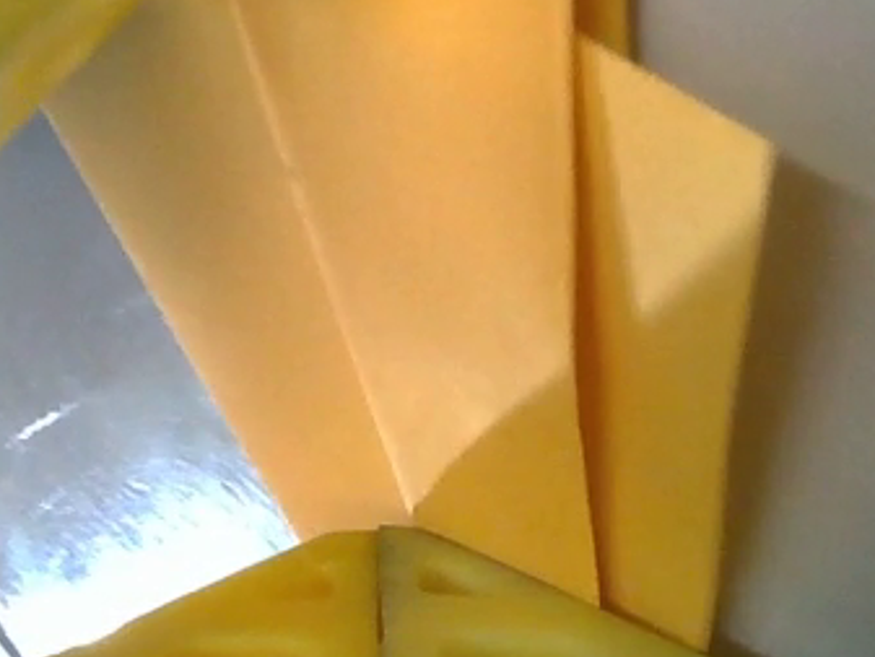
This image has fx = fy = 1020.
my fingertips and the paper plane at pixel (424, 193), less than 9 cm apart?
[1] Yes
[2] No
[1]
